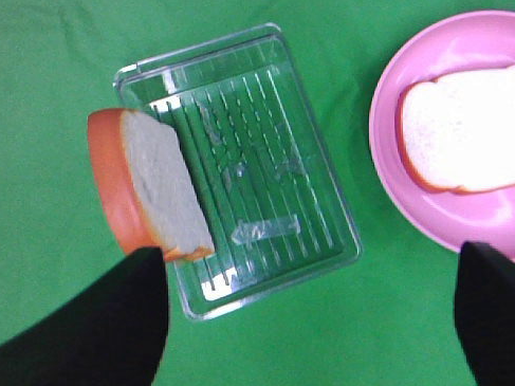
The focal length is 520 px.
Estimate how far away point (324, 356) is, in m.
0.407
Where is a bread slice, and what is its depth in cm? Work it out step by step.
Location: (479, 130)
Endpoints: (472, 71), (489, 189)
Size in the image = √((489 − 472)² + (189 − 71)²) = 119 px
Real size ≈ 9.8 cm
Depth = focal length × real size ÷ size in the image = 520 × 9.8 ÷ 119 = 42.8 cm
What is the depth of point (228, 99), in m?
0.441
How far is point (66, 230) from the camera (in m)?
0.415
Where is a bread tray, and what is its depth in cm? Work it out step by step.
Location: (228, 92)
Endpoints: (195, 46), (276, 289)
Size in the image = √((276 − 195)² + (289 − 46)²) = 256 px
Real size ≈ 21.1 cm
Depth = focal length × real size ÷ size in the image = 520 × 21.1 ÷ 256 = 42.9 cm
